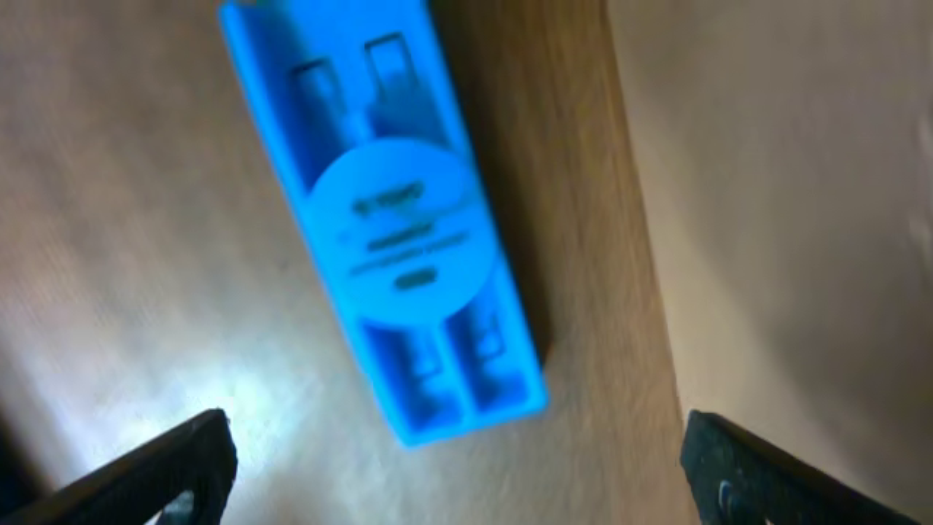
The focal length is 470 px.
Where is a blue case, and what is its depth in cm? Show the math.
Pixel: (338, 60)
Endpoints: (303, 234), (477, 176)
Apparent size = √((477 - 303)² + (234 - 176)²) = 183 px
True size ≈ 5.2 cm
Distance = focal length × true size / apparent size = 470 × 5.2 / 183 = 13.4 cm
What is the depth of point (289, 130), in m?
0.131
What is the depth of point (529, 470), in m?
0.192
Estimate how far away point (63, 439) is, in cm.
18.1
